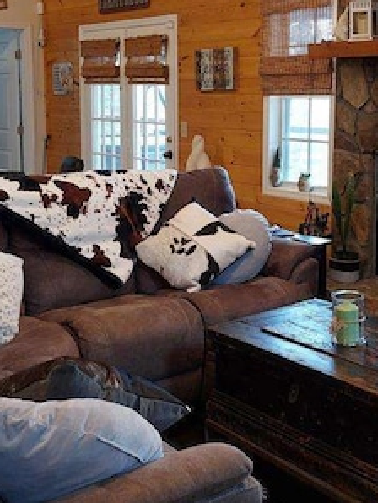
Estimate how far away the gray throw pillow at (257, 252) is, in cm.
369.5
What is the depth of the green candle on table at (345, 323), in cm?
250.0
